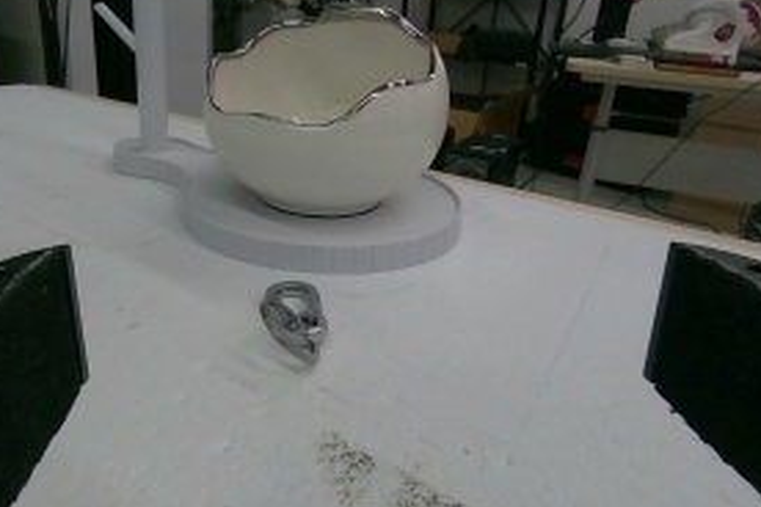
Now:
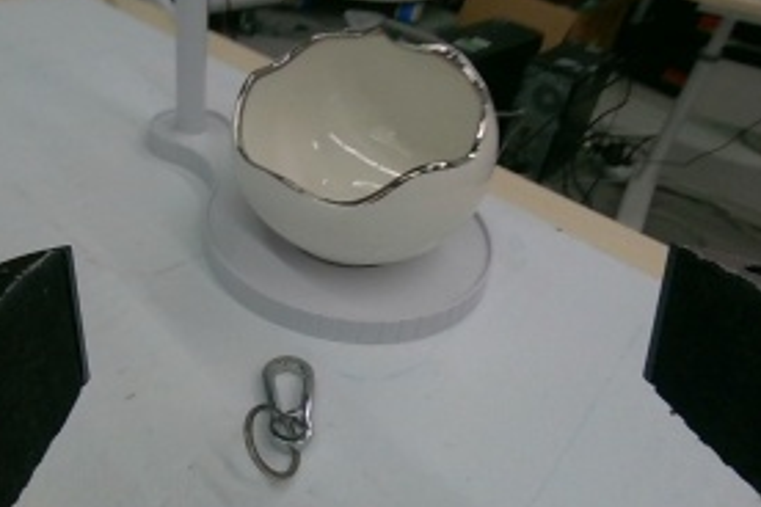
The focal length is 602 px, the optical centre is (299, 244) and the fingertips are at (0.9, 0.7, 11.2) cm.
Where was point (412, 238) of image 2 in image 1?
[388, 161]
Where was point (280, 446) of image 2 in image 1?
[298, 340]
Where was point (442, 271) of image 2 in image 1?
[419, 211]
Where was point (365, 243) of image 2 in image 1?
[344, 174]
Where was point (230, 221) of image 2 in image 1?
[210, 199]
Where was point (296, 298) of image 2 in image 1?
[287, 238]
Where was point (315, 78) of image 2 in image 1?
[275, 59]
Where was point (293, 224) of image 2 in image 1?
[275, 167]
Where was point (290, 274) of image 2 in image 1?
[277, 226]
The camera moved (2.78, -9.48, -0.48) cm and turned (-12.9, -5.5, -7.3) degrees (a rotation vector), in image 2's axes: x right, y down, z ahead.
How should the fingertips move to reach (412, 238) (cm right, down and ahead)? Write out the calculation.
In image 1: (388, 161)
Lens distortion: small
With the camera's turn undone = (388, 161) rotated by (12.9, 5.5, 7.3) degrees = (475, 30)
Disparity in y = 30 − 238 = -208 px
Pixels from centre = 30 − 244 = -214 px
Depth = (focal length × move down − pixels from centre × move ahead) / disparity = (602 × (-9.48) − (-214) × (-0.48)) / (-208) = (-5706.96 − 102.72) / (-208) = -5809.68 / (-208) = 27.9 cm
Right of the camera = (x − centre x) × depth / focal length = (412 − 299) × 27.9 / 602 = 5.2 cm
Down from the camera = (y − centre y) × depth / focal length = (238 − 244) × 27.9 / 602 = -0.3 cm
From the fingertips = (right, down, depth) − fingertips = (5.2, -0.3, 27.9) − (0.9, 0.7, 11.2) = (4.3, -1.0, 16.7) cm
Between the fingers? no
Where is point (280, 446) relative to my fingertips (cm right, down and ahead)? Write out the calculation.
In image 1: (298, 340)
Lens distortion: small
With the camera's turn undone = (298, 340) rotated by (12.9, 5.5, 7.3) degrees = (352, 207)
Disparity in y = 207 − 446 = -239 px
Pixels from centre = 207 − 244 = -37 px
Depth = (focal length × move down − pixels from centre × move ahead) / disparity = (602 × (-9.48) − (-37) × (-0.48)) / (-239) = (-5706.96 − 17.76) / (-239) = -5724.72 / (-239) = 24.0 cm
Right of the camera = (x − centre x) × depth / focal length = (280 − 299) × 24.0 / 602 = -0.8 cm
Down from the camera = (y − centre y) × depth / focal length = (446 − 244) × 24.0 / 602 = 8.1 cm
From the fingertips = (right, down, depth) − fingertips = (-0.8, 8.1, 24.0) − (0.9, 0.7, 11.2) = (-1.7, 7.4, 12.8) cm
Between the fingers? no
